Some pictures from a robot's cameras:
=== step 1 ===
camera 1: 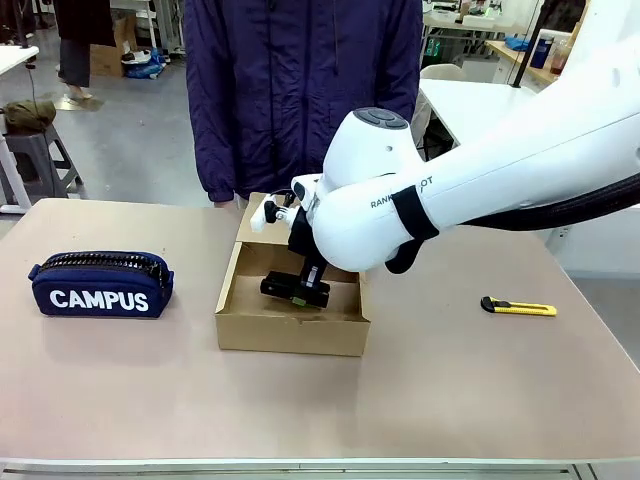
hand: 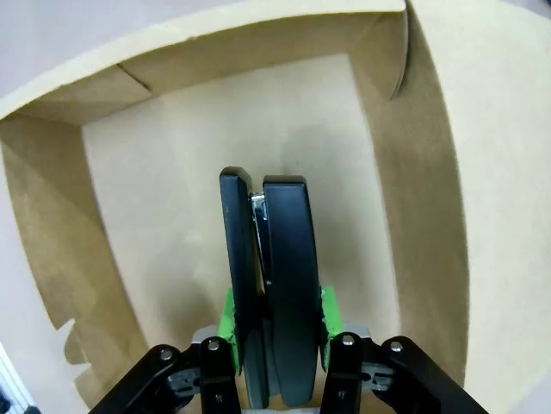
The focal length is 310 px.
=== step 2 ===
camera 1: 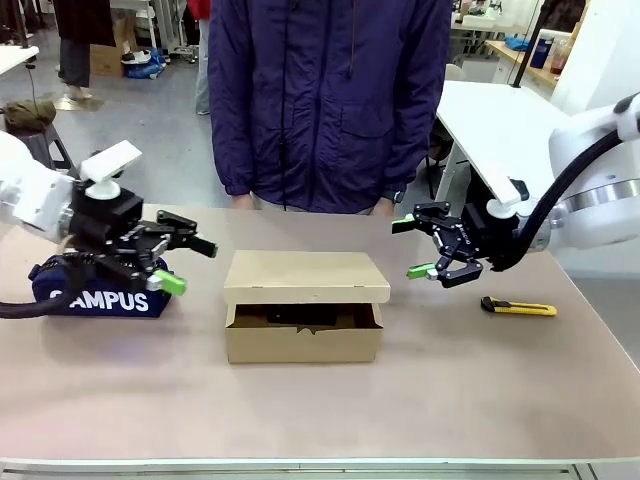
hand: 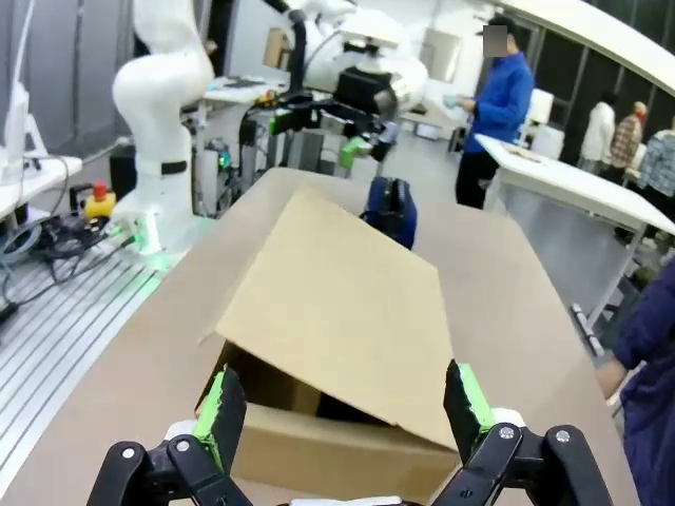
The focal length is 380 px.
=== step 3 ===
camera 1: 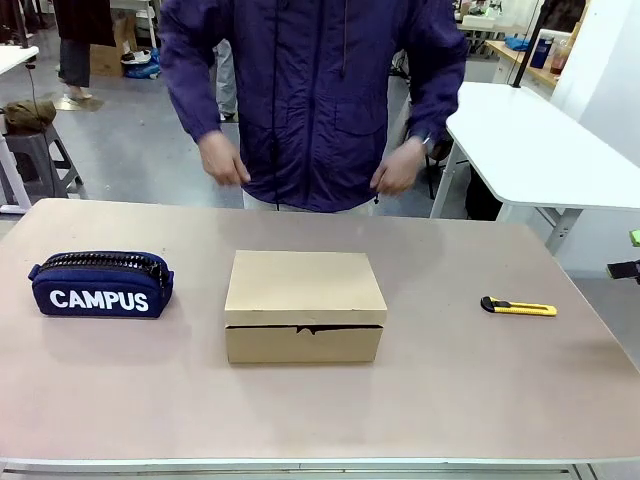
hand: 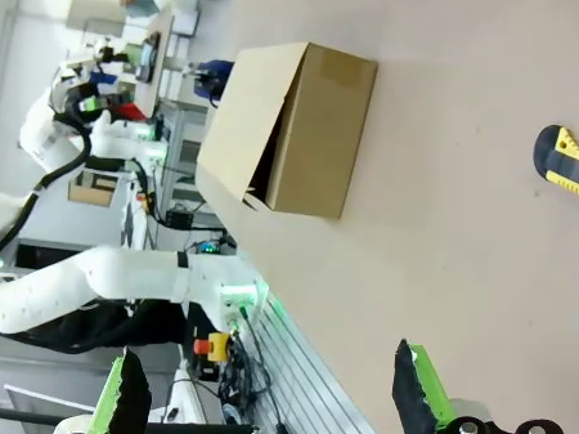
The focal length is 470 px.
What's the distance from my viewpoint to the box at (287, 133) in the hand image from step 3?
0.496 m

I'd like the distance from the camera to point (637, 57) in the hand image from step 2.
4.047 m

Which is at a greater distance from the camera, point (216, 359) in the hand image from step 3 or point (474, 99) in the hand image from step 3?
Point (216, 359) in the hand image from step 3

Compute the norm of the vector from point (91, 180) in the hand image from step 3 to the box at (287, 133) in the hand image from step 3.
3.067 m

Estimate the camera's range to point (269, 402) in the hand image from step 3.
0.960 m

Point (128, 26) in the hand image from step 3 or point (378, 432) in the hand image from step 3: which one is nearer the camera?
Point (378, 432) in the hand image from step 3

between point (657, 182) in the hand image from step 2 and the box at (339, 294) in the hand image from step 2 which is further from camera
Point (657, 182) in the hand image from step 2

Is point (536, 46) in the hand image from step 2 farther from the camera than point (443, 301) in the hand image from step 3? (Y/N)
Y

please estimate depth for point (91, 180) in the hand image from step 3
3.202 m

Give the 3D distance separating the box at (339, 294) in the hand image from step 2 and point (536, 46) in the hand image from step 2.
6.097 m

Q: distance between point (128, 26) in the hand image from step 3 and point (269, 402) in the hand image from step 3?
5.433 m

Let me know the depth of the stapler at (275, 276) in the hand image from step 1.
0.118 m

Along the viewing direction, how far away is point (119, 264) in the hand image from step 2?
0.680 m

